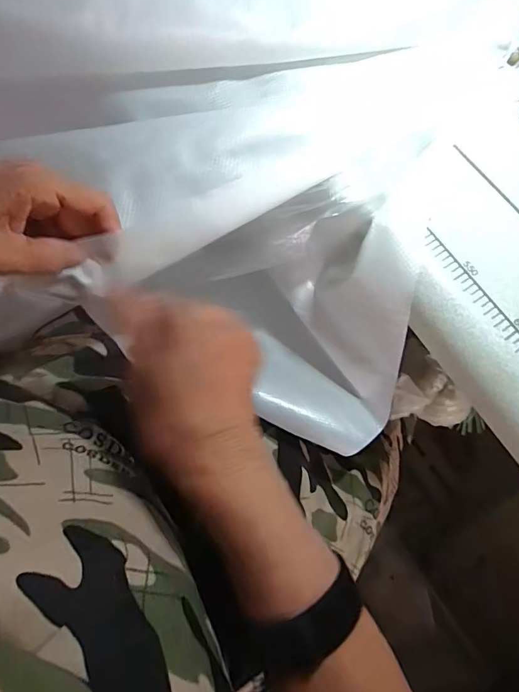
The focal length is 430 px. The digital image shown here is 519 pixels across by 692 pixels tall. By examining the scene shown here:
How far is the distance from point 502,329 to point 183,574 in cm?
24.1

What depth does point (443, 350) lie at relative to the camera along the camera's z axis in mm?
299

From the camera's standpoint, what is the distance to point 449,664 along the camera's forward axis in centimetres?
83.2

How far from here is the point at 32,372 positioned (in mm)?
338

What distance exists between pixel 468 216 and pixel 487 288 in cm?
5.6

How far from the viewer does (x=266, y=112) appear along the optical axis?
284 millimetres

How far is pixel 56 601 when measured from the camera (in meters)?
0.182

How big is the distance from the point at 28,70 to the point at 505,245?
0.375 meters

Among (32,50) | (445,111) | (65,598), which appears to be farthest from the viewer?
(445,111)

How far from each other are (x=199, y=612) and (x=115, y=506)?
0.219ft

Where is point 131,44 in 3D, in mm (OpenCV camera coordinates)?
(-91, -216, 279)

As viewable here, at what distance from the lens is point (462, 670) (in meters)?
0.819

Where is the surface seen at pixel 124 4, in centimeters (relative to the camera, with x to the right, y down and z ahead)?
(-9.0, -22.9, 25.8)

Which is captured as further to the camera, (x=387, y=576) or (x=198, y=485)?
(x=387, y=576)

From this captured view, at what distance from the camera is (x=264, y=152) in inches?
11.34

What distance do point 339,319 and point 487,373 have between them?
0.118 m

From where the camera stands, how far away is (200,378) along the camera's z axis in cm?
22.4

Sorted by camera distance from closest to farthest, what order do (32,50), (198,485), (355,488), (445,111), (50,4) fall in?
(198,485), (50,4), (32,50), (445,111), (355,488)

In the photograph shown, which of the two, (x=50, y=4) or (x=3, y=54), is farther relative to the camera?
(x=3, y=54)

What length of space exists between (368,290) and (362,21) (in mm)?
203

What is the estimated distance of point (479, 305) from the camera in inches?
11.16

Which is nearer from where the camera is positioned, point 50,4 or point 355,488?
point 50,4

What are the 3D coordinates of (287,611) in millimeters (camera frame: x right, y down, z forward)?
(14, 123, 219)
